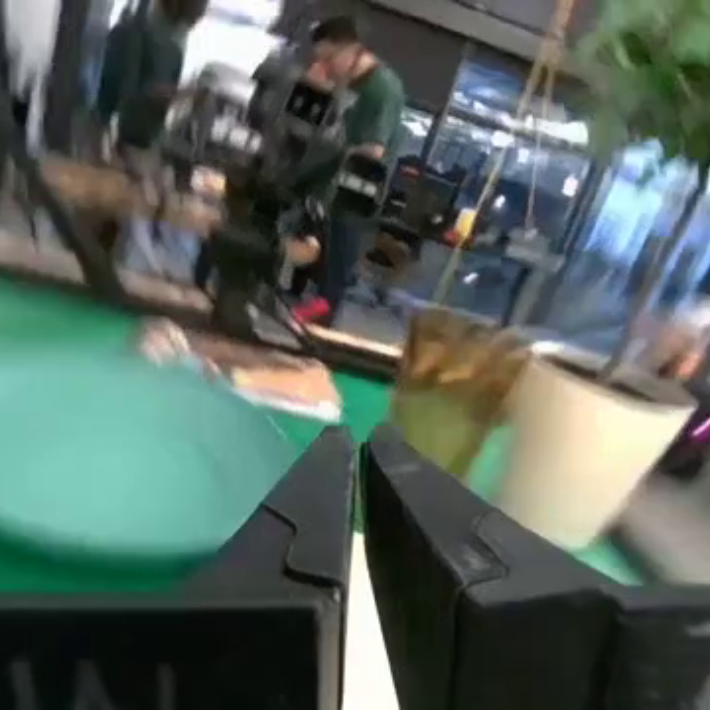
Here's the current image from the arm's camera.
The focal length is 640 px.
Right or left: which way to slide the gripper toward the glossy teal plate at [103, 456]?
Left
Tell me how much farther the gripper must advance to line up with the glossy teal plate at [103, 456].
32.3 centimeters
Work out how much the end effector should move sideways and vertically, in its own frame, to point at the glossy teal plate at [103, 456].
Left by 16.6 centimeters / down by 18.2 centimeters
